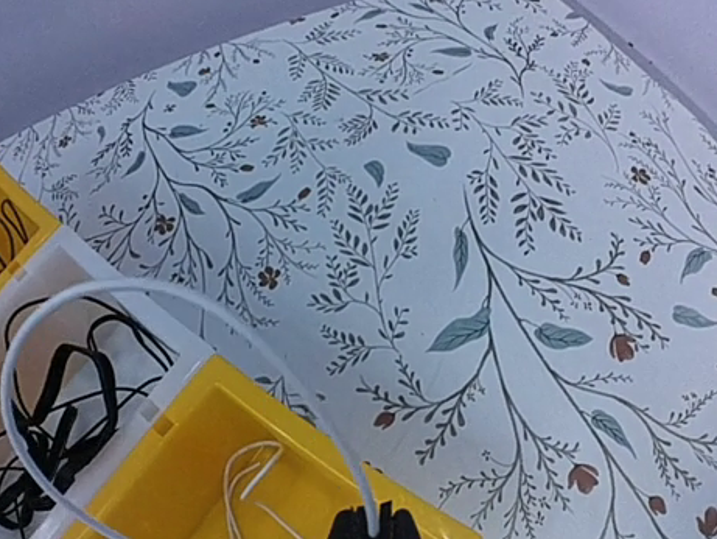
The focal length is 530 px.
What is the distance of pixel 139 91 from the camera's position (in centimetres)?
42.7

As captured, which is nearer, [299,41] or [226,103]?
[226,103]

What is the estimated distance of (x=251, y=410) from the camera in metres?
0.183

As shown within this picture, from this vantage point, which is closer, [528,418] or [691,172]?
[528,418]

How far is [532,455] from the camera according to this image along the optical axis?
23.6cm

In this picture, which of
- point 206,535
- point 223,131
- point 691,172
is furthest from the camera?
point 223,131

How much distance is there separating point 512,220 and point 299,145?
0.155 metres

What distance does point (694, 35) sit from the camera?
33.7cm

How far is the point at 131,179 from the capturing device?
36.7 centimetres

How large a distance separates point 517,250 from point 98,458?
240mm

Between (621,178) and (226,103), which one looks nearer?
(621,178)

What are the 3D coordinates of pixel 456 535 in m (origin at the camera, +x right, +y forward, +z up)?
(0.031, 0.153, -0.084)

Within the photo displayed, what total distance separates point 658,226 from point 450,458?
19.2 cm

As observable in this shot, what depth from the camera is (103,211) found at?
35.3cm

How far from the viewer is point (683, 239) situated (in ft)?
0.940

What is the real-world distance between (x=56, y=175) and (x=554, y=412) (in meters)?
0.400

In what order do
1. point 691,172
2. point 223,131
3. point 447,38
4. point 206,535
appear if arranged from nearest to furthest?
point 206,535 → point 691,172 → point 223,131 → point 447,38

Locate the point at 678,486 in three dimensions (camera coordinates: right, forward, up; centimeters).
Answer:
(15.7, 21.4, -10.8)

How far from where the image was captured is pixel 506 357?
0.866ft

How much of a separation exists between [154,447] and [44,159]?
1.102ft

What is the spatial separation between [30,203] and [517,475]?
293mm

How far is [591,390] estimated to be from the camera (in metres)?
0.248

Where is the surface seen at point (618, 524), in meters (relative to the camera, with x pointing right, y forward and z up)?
(0.122, 0.211, -0.121)
